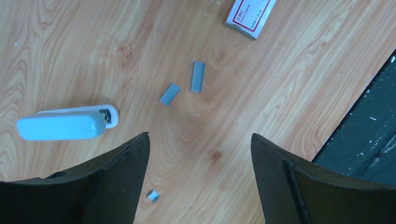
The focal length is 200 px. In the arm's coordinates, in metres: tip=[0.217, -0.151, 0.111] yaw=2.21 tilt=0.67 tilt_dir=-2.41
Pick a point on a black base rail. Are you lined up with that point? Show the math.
Black base rail: pixel (369, 135)
Going straight down, the gripper lands at: (206, 108)
Gap right in the image ≈ 0.207 m
Gap up in the image ≈ -0.029 m
Image right, in the arm's axes = (cos(yaw), sin(yaw)) = (cos(2.21), sin(2.21)) = (-0.597, 0.803)
Image up, in the arm's axes = (-sin(yaw), cos(yaw)) = (-0.803, -0.597)
Move = gap right × image right + gap up × image up = 0.207 × (-0.597, 0.803) + (-0.029) × (-0.803, -0.597) = (-0.100, 0.184) m
Goal = tip + move = (0.217, -0.151) + (-0.100, 0.184) = (0.117, 0.033) m
Length of the move = √((-0.100)² + 0.184²) = 0.209 m
Lined up (within 0.02 m)? 0.209 ≥ 0.02, so no
